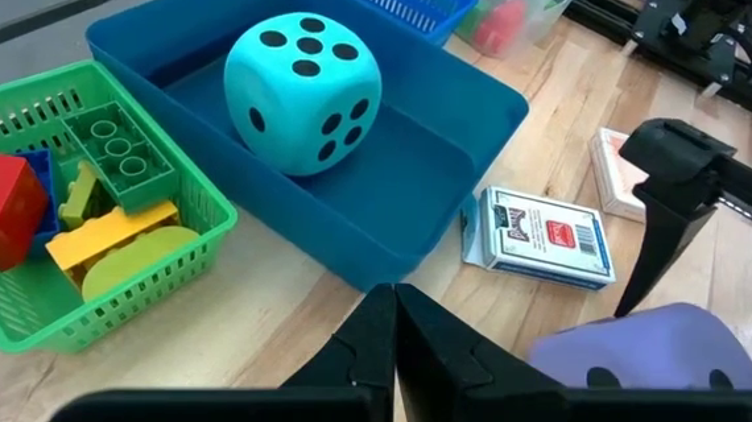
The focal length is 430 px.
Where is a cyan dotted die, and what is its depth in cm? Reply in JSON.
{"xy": [301, 71], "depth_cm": 25.1}
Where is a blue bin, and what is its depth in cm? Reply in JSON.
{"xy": [366, 212], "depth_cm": 31.2}
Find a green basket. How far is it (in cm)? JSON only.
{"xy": [34, 315], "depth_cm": 22.0}
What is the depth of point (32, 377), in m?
0.213
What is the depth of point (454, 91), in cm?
35.8
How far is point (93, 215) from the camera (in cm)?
24.1
